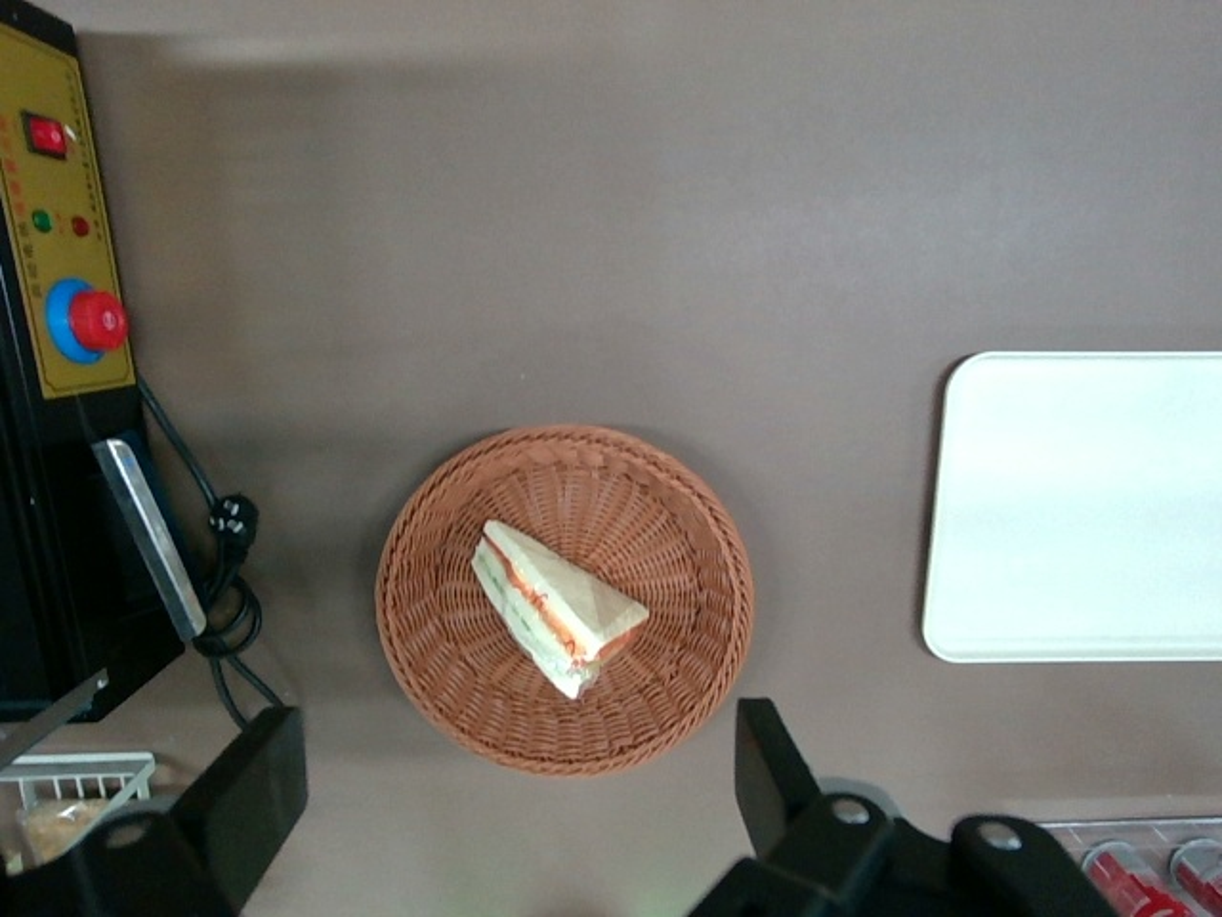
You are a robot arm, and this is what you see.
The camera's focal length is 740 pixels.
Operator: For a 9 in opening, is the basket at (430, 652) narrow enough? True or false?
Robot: false
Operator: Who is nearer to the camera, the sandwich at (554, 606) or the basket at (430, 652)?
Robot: the sandwich
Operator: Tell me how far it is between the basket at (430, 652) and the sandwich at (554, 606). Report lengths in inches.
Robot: 5.8 in
